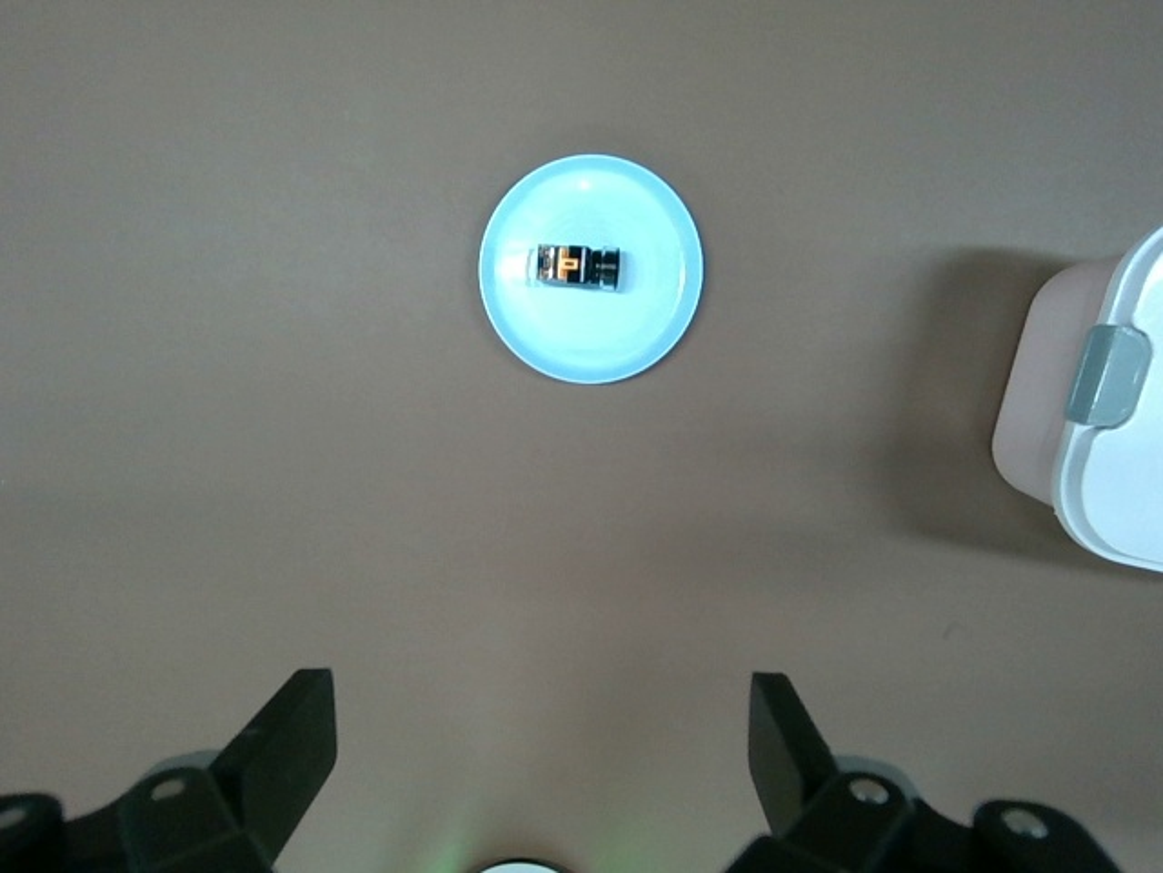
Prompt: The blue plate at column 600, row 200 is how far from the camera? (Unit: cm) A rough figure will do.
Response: 58

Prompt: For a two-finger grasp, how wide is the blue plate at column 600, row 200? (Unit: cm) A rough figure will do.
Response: 19

